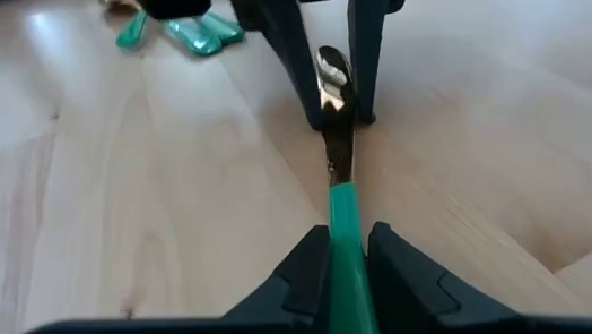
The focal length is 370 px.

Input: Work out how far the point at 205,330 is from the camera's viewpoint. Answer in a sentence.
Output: The point at 205,330 lies at roughly 3.4 cm from the camera.
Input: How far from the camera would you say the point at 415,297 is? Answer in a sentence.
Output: Measured from the camera, the point at 415,297 is 6.5 cm away.
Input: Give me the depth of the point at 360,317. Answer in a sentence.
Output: The camera is separated from the point at 360,317 by 8.5 cm.
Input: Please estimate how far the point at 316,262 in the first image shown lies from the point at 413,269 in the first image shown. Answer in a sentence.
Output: As the crow flies, the point at 316,262 in the first image shown to the point at 413,269 in the first image shown is 2.0 cm.
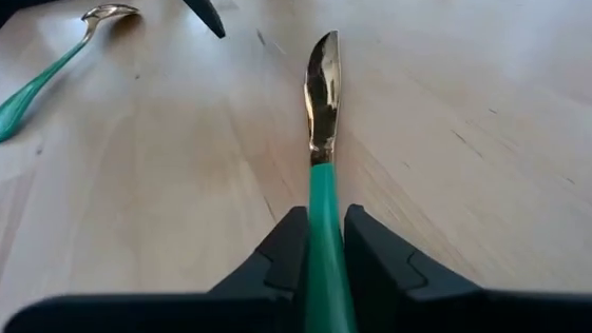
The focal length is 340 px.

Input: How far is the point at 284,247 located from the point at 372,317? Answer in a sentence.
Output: The segment joining the point at 284,247 and the point at 372,317 has a length of 2.6 cm.
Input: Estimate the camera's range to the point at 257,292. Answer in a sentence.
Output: The photo places the point at 257,292 at a depth of 5.7 cm.
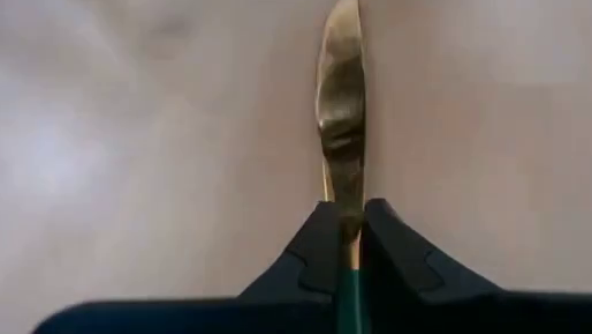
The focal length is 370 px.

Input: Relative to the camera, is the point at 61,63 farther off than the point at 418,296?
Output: Yes
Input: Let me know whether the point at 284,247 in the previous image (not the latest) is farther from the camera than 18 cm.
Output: No
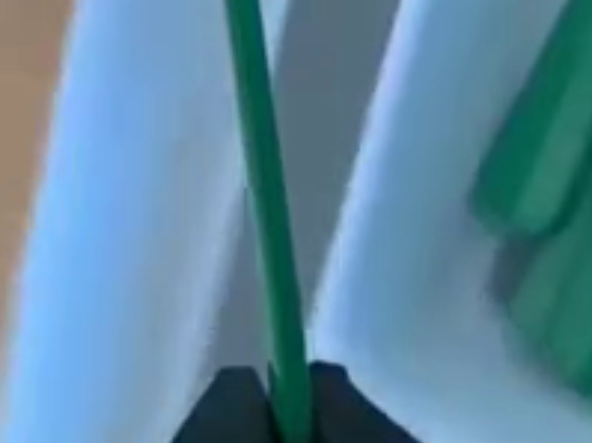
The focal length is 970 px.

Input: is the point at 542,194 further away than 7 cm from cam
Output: Yes
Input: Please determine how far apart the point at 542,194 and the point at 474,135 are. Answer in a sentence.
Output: The estimated distance from the point at 474,135 to the point at 542,194 is 1.7 cm.
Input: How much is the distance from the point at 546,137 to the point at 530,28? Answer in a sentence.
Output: The point at 546,137 and the point at 530,28 sit about 2.1 cm from each other.
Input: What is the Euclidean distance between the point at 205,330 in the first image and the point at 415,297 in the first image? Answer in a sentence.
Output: The estimated distance from the point at 415,297 in the first image to the point at 205,330 in the first image is 4.4 cm.
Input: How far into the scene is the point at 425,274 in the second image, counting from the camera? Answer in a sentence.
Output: The distance from the camera to the point at 425,274 in the second image is 6.3 cm.
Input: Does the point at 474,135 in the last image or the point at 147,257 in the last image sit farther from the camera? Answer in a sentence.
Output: Of the pair the point at 474,135 in the last image and the point at 147,257 in the last image, the one farther out is the point at 147,257 in the last image.
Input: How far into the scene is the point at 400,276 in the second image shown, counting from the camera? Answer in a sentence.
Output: By my estimate, the point at 400,276 in the second image shown is 6.3 cm from the camera.
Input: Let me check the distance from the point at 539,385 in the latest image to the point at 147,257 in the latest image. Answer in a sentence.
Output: From the point at 539,385 in the latest image to the point at 147,257 in the latest image it is 8.8 cm.
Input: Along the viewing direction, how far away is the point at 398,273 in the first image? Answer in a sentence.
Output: The range from the camera to the point at 398,273 in the first image is 7.3 cm.
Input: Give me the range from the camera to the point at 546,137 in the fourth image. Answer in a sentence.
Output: The distance between the lens and the point at 546,137 in the fourth image is 17.9 cm.
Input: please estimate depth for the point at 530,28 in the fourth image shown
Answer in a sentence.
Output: The point at 530,28 in the fourth image shown appears at a camera distance of 18.5 cm.
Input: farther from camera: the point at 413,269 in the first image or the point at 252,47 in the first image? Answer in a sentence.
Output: Of the point at 413,269 in the first image and the point at 252,47 in the first image, the one farther from the camera is the point at 252,47 in the first image.
